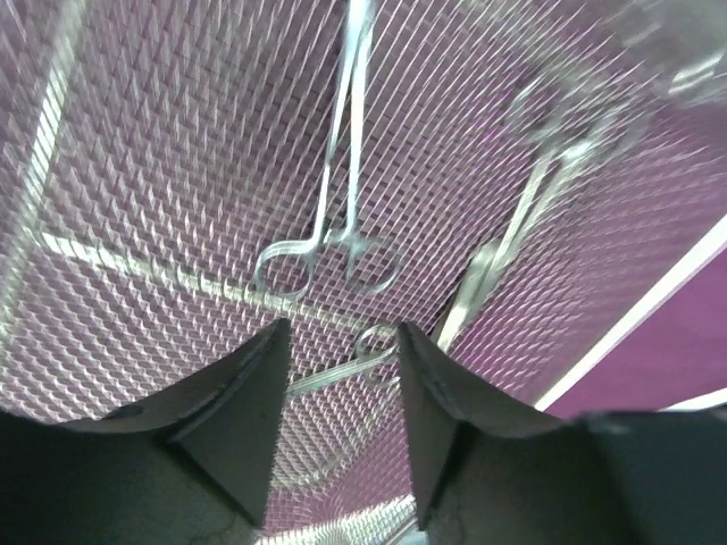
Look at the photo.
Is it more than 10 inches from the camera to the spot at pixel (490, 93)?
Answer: no
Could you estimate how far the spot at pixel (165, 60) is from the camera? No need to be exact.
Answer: approximately 6 inches
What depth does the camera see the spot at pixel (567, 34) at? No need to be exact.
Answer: approximately 7 inches
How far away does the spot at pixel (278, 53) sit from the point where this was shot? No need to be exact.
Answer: approximately 6 inches
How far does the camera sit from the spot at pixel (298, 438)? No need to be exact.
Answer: approximately 11 inches
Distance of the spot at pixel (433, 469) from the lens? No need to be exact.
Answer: approximately 3 inches
